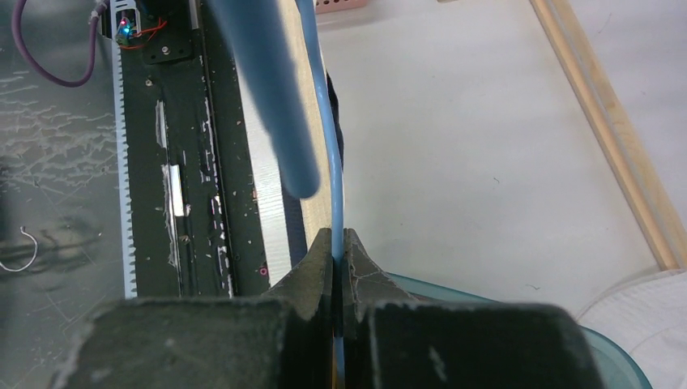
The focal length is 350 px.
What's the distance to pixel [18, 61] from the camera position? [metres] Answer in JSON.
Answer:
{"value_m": 0.503}
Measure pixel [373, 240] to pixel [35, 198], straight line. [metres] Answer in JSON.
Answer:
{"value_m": 0.440}
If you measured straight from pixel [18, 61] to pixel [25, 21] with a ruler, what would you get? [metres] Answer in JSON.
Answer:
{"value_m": 0.069}
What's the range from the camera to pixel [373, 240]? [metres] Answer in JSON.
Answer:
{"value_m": 0.435}
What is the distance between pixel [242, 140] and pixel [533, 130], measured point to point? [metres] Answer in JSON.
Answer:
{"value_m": 0.394}
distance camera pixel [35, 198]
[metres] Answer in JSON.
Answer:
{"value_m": 0.450}
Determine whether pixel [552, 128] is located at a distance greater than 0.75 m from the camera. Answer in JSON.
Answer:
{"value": false}
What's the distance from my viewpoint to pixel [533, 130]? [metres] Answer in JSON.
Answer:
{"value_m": 0.467}
